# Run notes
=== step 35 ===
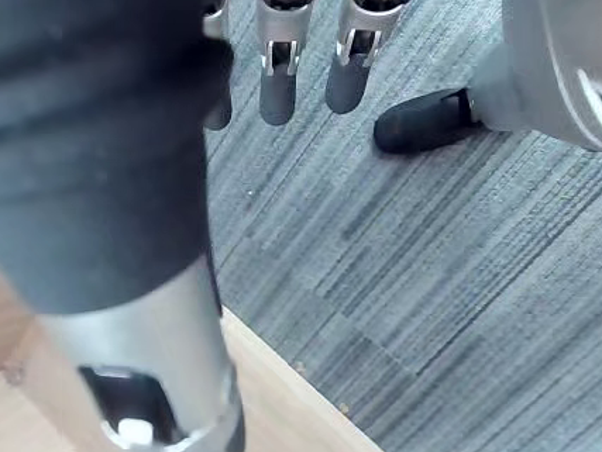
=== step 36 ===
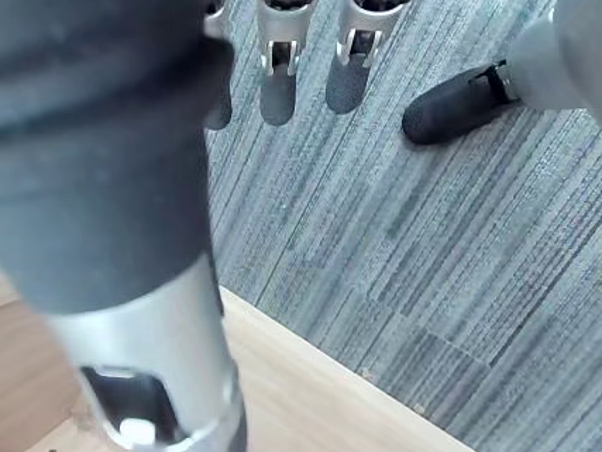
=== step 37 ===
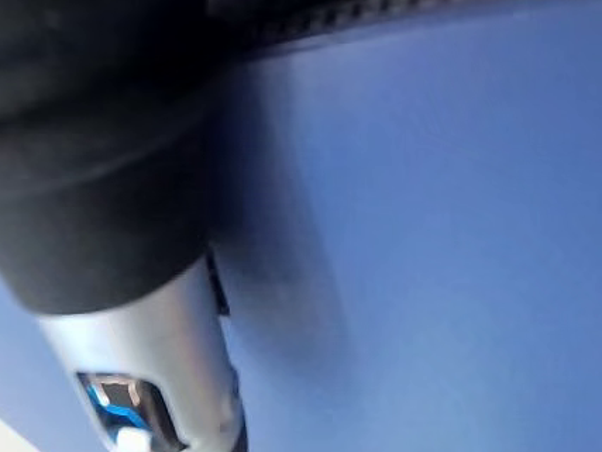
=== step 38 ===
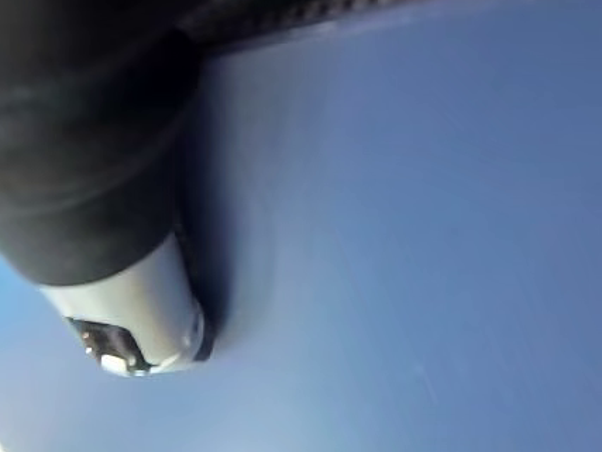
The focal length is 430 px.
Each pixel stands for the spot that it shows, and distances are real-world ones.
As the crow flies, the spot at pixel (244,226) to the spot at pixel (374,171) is 2.5 cm.
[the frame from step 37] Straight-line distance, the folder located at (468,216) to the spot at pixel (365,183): 1.5 cm.
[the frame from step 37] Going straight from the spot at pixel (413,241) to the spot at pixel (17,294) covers 6.4 cm.
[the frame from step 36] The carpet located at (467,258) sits 59.5 cm from the camera.
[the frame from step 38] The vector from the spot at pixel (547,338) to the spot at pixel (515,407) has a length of 2.0 cm.
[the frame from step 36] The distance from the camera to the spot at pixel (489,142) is 56.7 cm.
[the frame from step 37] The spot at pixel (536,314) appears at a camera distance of 7.4 cm.
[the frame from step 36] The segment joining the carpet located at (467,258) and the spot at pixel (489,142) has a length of 14.8 cm.
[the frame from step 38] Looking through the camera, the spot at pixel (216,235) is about 8.0 cm away.
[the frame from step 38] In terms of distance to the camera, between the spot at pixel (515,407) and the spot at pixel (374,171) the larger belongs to the spot at pixel (515,407).
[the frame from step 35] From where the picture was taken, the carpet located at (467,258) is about 58.8 cm away.
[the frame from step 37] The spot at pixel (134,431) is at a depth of 7.8 cm.
